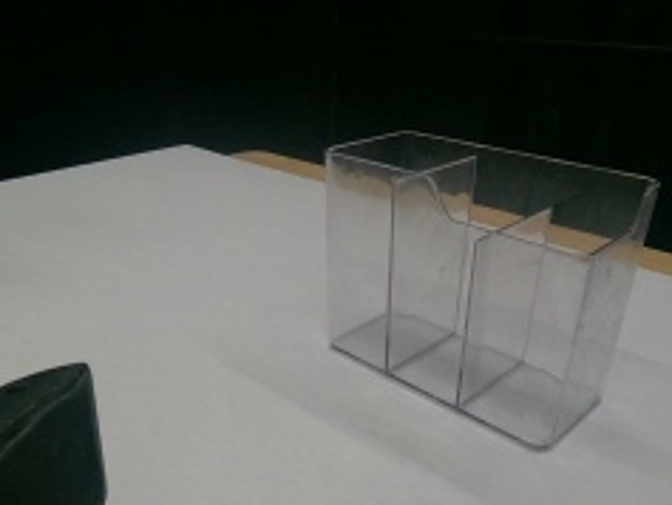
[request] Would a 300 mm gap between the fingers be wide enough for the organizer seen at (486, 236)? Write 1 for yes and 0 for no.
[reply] 1
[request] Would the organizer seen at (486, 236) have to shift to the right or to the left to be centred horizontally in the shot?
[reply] Left.
